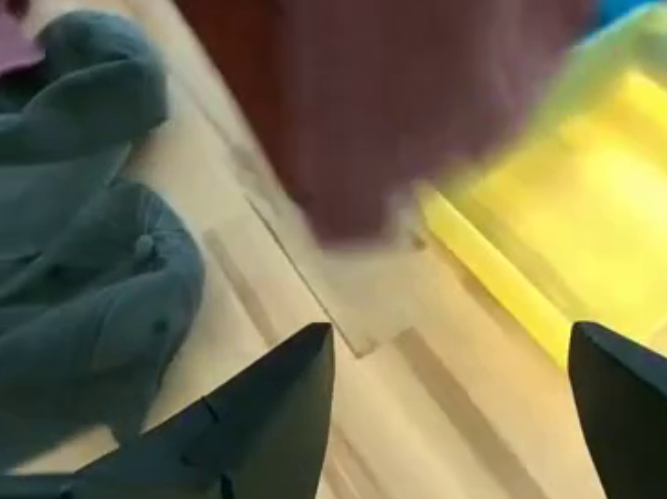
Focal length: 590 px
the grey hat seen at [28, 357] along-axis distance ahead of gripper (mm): 206
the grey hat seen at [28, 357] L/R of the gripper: left
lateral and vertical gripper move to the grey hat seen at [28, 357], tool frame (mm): 235 to the left / 120 down
